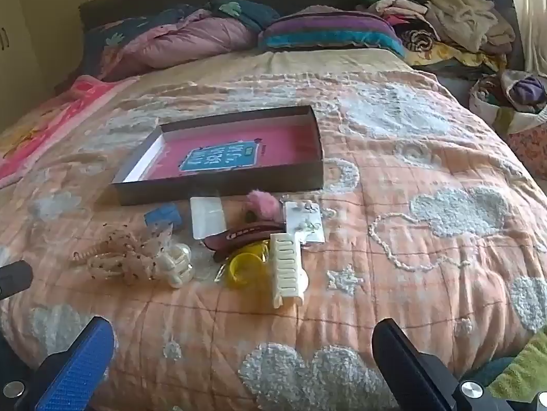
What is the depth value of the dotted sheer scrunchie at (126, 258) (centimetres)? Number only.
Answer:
32.9
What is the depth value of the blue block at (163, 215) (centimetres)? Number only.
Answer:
38.0
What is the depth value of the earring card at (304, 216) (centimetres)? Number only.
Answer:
34.8
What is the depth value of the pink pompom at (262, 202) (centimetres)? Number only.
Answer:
35.9
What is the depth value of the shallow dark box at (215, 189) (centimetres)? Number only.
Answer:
41.4
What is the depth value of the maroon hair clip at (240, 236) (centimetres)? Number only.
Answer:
33.8
